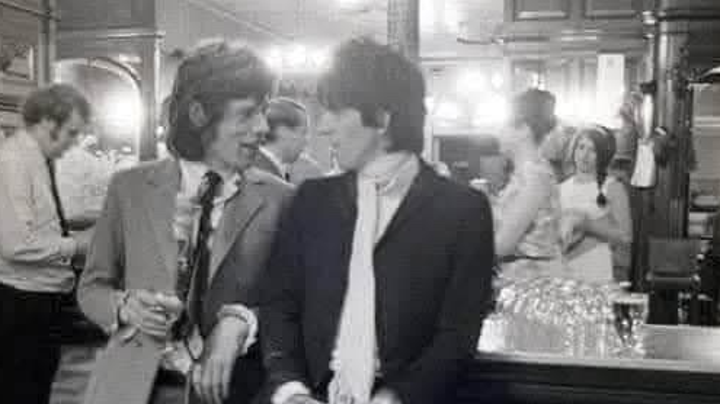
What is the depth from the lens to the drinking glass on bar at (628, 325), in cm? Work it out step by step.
Edges: (630, 290), (630, 354)
Physical size parallel to the image plane ~ 17.4 cm
Apparent size = 354 - 290 = 64 px
Focal length ~ 1200 px
Depth = focal length * physical size / apparent size = 1200 * 17.4 / 64 = 326.2 cm
